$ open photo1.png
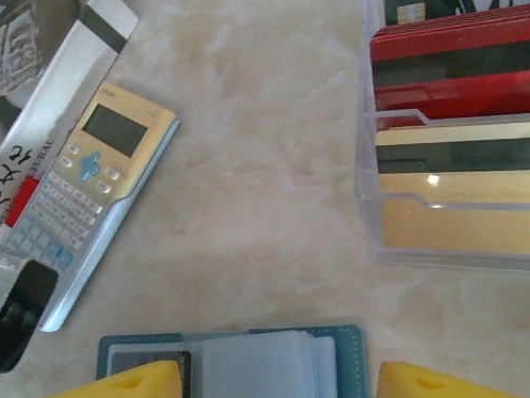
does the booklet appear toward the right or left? left
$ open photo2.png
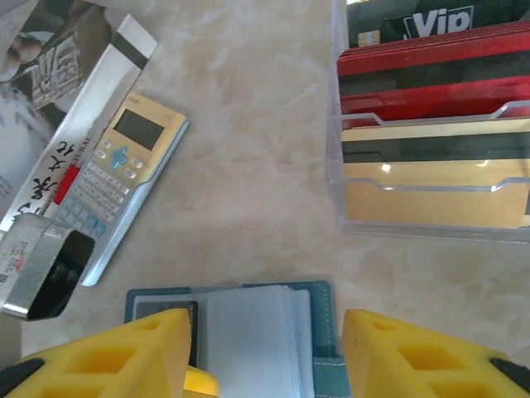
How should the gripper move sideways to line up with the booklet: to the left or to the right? left
